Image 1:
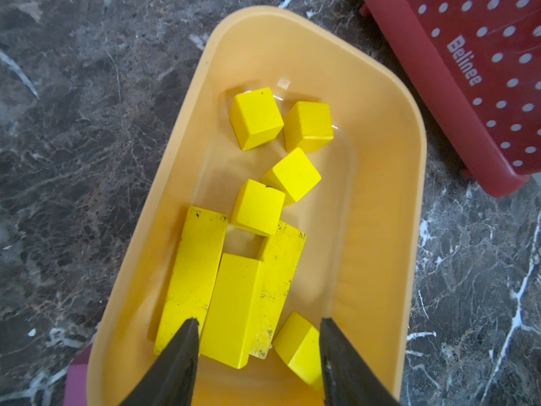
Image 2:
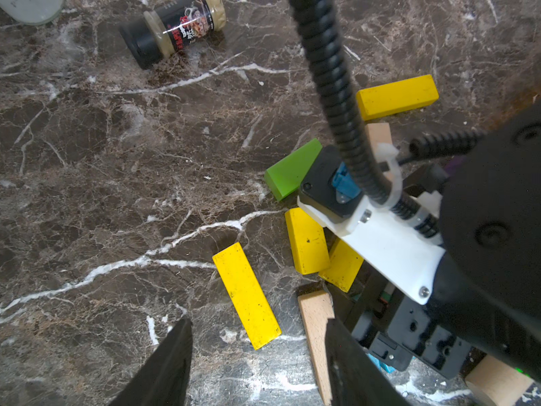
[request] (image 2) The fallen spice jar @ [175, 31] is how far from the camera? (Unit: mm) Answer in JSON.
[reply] {"estimate_mm": 227}
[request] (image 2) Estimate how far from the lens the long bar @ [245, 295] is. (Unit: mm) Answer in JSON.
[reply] {"estimate_mm": 214}
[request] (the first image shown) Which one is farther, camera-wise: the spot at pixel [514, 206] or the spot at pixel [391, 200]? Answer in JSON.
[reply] {"estimate": "spot at pixel [514, 206]"}
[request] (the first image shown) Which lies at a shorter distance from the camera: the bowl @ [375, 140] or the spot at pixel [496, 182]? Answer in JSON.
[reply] {"estimate": "bowl @ [375, 140]"}
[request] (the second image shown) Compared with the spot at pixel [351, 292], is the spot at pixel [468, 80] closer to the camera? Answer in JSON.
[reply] {"estimate": false}
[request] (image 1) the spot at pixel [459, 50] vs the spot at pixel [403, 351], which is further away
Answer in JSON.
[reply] {"estimate": "spot at pixel [459, 50]"}
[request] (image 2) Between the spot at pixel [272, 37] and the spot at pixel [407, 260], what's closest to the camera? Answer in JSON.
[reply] {"estimate": "spot at pixel [407, 260]"}
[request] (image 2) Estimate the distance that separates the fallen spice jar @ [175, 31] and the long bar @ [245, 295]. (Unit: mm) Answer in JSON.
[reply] {"estimate_mm": 256}
